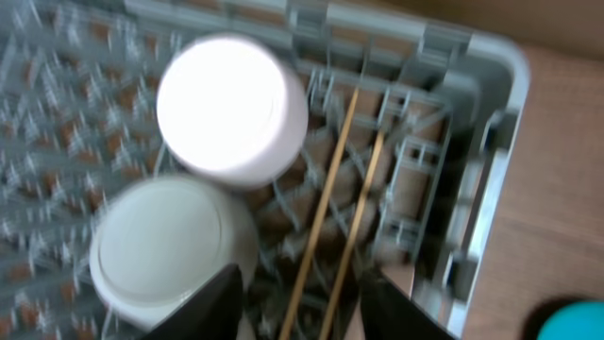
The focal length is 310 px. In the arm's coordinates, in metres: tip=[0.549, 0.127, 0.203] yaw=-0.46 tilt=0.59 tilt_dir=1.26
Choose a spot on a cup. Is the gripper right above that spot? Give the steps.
Cup: pixel (231, 109)
Going straight down, the gripper lands at: (320, 233)
Error right in the picture: about -0.061 m
Error up in the picture: about 0.092 m
Picture right, in the arm's axes = (cos(yaw), sin(yaw)) = (cos(-0.46), sin(-0.46)) = (0.896, -0.444)
Picture up, in the arm's axes = (-sin(yaw), cos(yaw)) = (0.444, 0.896)
Move = error right * picture right + error up * picture up = -0.061 * (0.896, -0.444) + 0.092 * (0.444, 0.896) = (-0.014, 0.110) m
New position = tip + move = (0.549, 0.127) + (-0.014, 0.110) = (0.535, 0.237) m
Length of the move = sqrt((-0.014)^2 + 0.110^2) = 0.111 m
Lined up (within 0.02 m)? 0.111 >= 0.02, so no
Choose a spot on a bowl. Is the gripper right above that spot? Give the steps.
Bowl: pixel (165, 246)
Going straight down, the gripper lands at: (320, 233)
Error right in the picture: about -0.099 m
Error up in the picture: about -0.003 m
Picture right, in the arm's axes = (cos(yaw), sin(yaw)) = (cos(-0.46), sin(-0.46)) = (0.896, -0.444)
Picture up, in the arm's axes = (-sin(yaw), cos(yaw)) = (0.444, 0.896)
Move = error right * picture right + error up * picture up = -0.099 * (0.896, -0.444) + (-0.003) * (0.444, 0.896) = (-0.090, 0.041) m
New position = tip + move = (0.549, 0.127) + (-0.090, 0.041) = (0.459, 0.168) m
Length of the move = sqrt((-0.090)^2 + 0.041^2) = 0.099 m
Lined up (within 0.02 m)? 0.099 >= 0.02, so no
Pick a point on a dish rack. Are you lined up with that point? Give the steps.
Dish rack: pixel (472, 113)
Going straight down, the gripper lands at: (320, 233)
Error right in the picture: about 0.119 m
Error up in the picture: about 0.097 m
Picture right, in the arm's axes = (cos(yaw), sin(yaw)) = (cos(-0.46), sin(-0.46)) = (0.896, -0.444)
Picture up, in the arm's axes = (-sin(yaw), cos(yaw)) = (0.444, 0.896)
Move = error right * picture right + error up * picture up = 0.119 * (0.896, -0.444) + 0.097 * (0.444, 0.896) = (0.150, 0.034) m
New position = tip + move = (0.549, 0.127) + (0.150, 0.034) = (0.699, 0.161) m
Length of the move = sqrt(0.150^2 + 0.034^2) = 0.154 m
Lined up (within 0.02 m)? 0.154 >= 0.02, so no
